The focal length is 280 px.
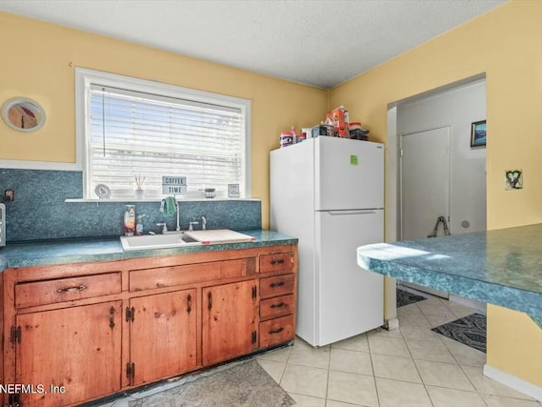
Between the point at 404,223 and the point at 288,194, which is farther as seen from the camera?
the point at 404,223

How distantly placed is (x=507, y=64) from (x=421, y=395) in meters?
2.15

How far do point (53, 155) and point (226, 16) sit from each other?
5.07 ft

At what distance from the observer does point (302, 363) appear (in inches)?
82.3

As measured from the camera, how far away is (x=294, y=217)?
245 centimetres

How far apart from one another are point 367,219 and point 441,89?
117cm

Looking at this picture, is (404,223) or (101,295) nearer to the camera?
(101,295)

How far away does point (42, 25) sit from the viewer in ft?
6.38

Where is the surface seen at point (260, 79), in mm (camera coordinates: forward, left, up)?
(2805, 105, 1221)

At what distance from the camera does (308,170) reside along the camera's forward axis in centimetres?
229

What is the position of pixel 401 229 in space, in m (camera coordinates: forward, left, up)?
(3.96, -1.79, -0.35)

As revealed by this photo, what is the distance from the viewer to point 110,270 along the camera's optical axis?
1.63m

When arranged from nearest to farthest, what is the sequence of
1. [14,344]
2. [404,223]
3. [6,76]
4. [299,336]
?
[14,344], [6,76], [299,336], [404,223]

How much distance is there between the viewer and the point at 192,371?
188cm

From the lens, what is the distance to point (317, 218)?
7.25ft

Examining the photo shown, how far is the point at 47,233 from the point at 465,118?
4190 millimetres

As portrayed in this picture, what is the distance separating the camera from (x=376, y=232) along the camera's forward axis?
253 centimetres

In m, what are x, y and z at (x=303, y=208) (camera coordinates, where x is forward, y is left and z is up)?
(2.34, -0.26, -0.04)

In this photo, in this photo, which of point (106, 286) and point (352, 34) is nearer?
point (106, 286)

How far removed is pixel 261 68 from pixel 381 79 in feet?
3.65

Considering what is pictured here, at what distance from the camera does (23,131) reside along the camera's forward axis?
1897mm

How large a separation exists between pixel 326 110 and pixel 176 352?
2.75 meters

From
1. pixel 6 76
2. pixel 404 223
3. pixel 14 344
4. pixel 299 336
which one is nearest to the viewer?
pixel 14 344
